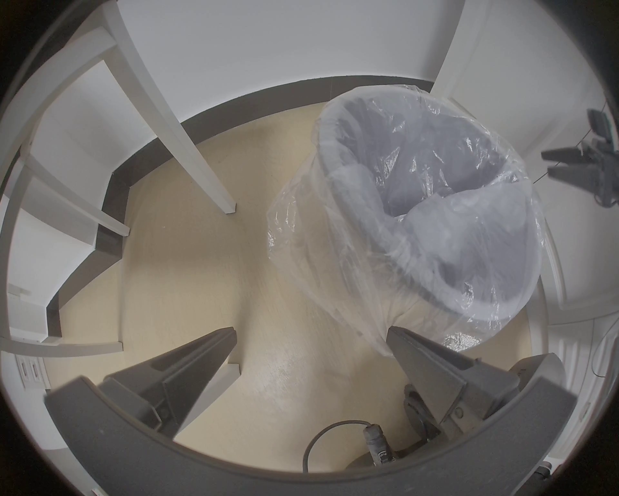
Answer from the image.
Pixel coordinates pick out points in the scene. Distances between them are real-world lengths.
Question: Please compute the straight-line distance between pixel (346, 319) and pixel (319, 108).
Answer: 0.640 metres

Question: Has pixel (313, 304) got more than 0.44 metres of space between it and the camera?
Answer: Nope

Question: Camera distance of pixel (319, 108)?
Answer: 0.468 metres

